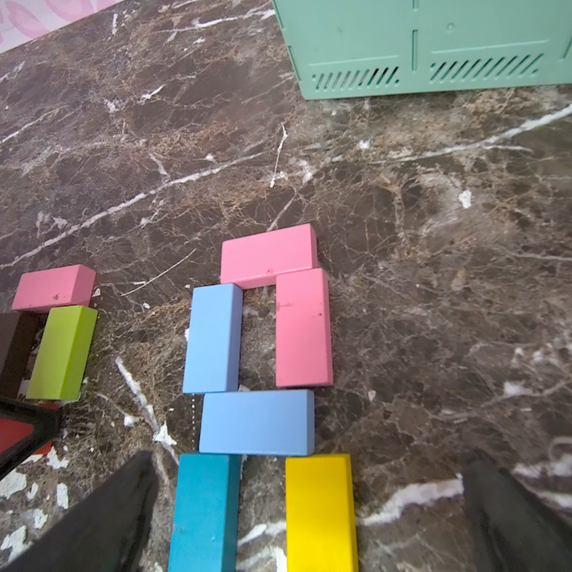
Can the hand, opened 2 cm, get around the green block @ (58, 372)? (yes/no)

No.

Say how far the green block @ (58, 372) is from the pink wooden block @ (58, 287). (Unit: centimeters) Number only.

6.3

